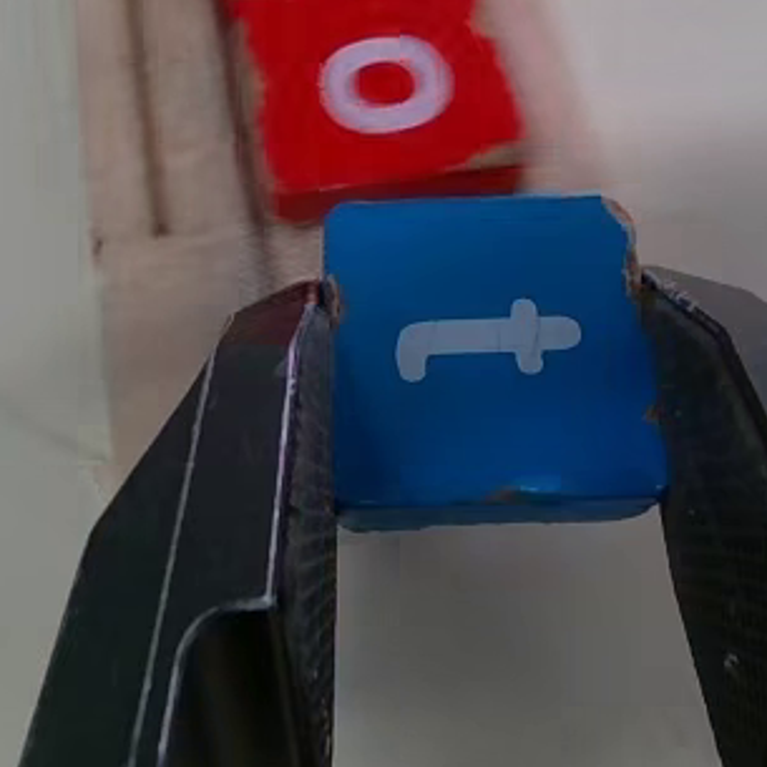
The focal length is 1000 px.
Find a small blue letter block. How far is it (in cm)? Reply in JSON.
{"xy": [491, 353], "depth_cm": 9.3}
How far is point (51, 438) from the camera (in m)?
0.107
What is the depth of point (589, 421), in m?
0.089
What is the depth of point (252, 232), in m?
0.117
